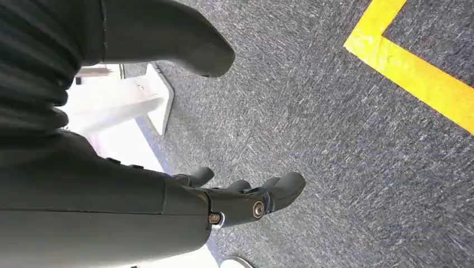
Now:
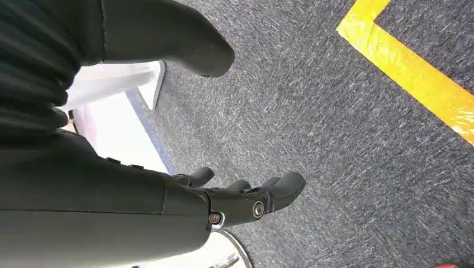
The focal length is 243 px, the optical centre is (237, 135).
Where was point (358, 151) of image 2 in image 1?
[377, 167]
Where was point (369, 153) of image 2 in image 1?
[389, 169]
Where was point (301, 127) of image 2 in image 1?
[314, 145]
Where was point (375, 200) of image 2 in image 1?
[402, 219]
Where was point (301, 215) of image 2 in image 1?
[320, 238]
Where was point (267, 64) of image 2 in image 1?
[275, 84]
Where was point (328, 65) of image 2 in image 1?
[338, 81]
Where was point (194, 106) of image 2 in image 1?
[203, 130]
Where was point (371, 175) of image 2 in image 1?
[394, 192]
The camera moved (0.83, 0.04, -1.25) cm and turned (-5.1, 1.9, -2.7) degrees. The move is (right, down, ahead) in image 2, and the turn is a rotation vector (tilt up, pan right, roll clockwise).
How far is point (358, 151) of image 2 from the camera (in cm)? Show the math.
Same point in image 1: (377, 167)
Lens distortion: small
Without the rotation = (377, 167) rotated by (5.1, -1.9, 2.7) degrees = (364, 151)
Shift in x = 364 - 358 = 6 px, too small to triangulate
Estimated depth ≈ 55.0 cm
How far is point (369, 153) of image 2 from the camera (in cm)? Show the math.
Same point in image 1: (389, 169)
Lens distortion: small
Without the rotation = (389, 169) rotated by (5.1, -1.9, 2.7) degrees = (375, 153)
Shift in x = 375 - 369 = 6 px, too small to triangulate
Estimated depth ≈ 53.4 cm
